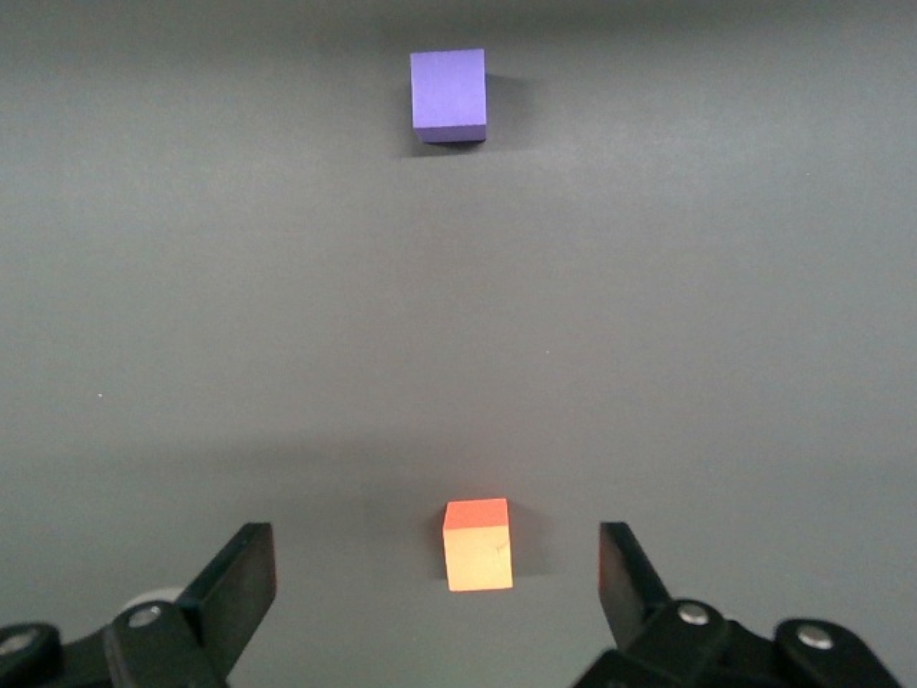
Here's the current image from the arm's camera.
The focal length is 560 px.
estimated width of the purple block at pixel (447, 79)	0.059 meters
